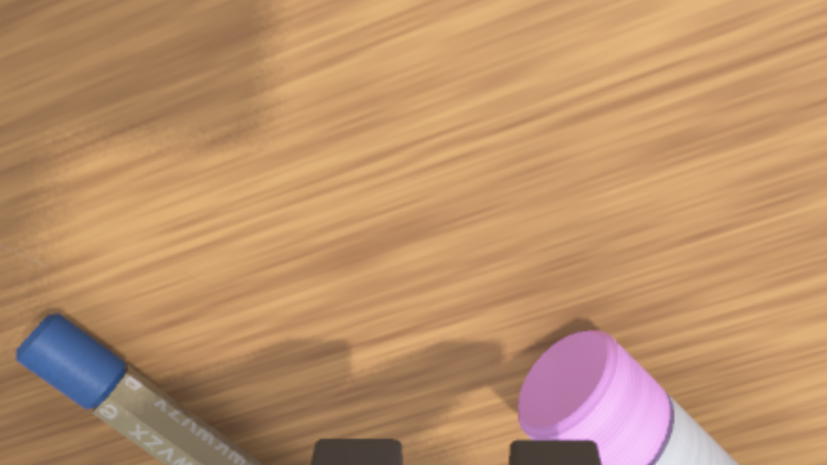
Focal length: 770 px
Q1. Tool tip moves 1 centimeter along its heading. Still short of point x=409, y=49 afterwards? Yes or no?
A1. Yes

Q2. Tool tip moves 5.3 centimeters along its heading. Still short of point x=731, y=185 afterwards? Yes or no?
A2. No

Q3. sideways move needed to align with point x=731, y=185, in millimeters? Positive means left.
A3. -37

